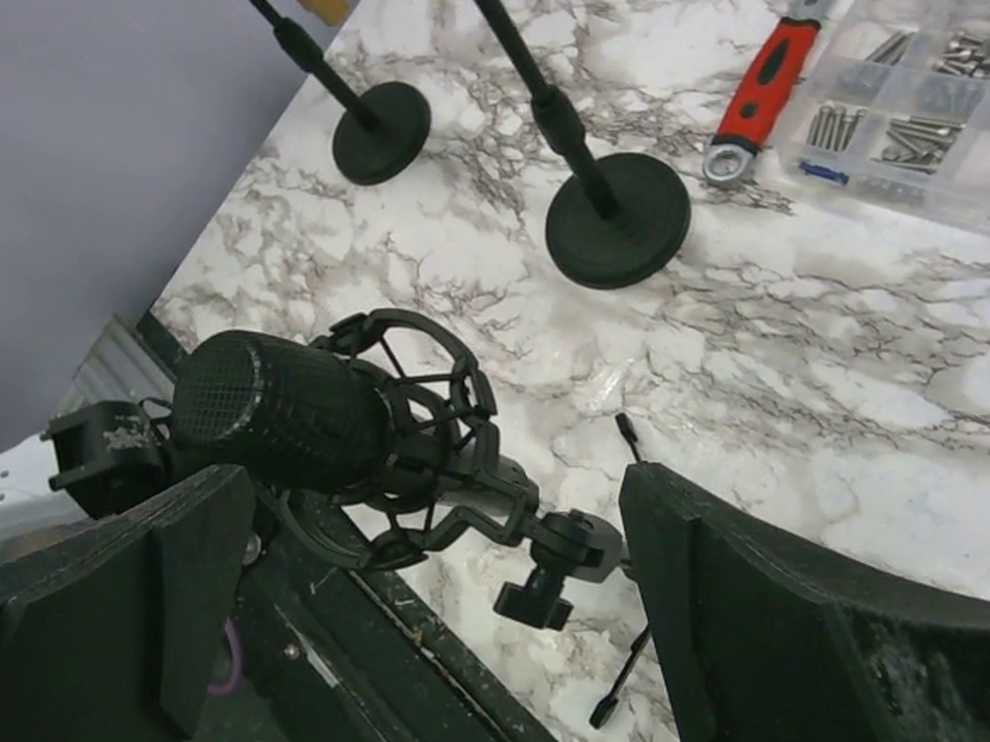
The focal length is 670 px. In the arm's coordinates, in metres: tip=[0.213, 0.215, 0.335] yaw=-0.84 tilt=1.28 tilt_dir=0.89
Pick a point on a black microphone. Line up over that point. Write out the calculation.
Black microphone: pixel (280, 412)
Where the gripper would land: (537, 519)
Offset right in the picture ~ -0.048 m
Offset up in the picture ~ 0.024 m
Picture right, in the arm's axes = (cos(yaw), sin(yaw)) = (cos(-0.84), sin(-0.84)) = (0.667, -0.745)
Picture up, in the arm's axes = (-sin(yaw), cos(yaw)) = (0.745, 0.667)
Move = offset right * picture right + offset up * picture up = -0.048 * (0.667, -0.745) + 0.024 * (0.745, 0.667) = (-0.014, 0.052) m
Target = tip + move = (0.213, 0.215) + (-0.014, 0.052) = (0.199, 0.267) m
Length of the move = sqrt((-0.014)**2 + 0.052**2) = 0.054 m
Lined up already (within 0.02 m)? 0.054 >= 0.02, so no
